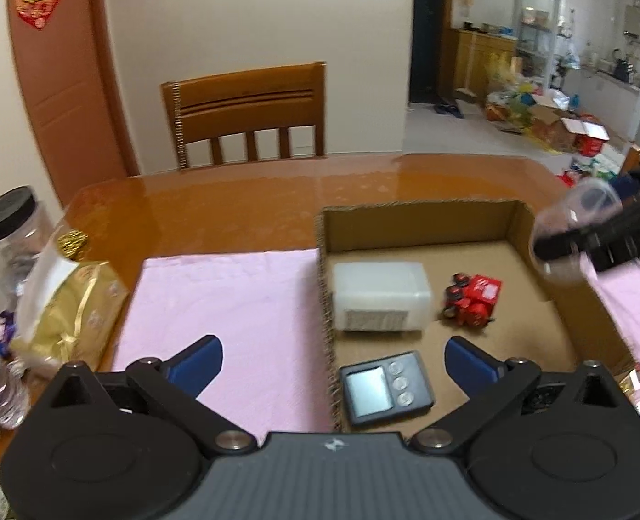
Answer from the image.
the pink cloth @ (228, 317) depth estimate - 335 mm
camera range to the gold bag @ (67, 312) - 266 mm
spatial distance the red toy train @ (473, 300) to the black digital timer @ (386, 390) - 116 mm
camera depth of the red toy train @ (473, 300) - 288 mm
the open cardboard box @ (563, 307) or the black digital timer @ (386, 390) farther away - the open cardboard box
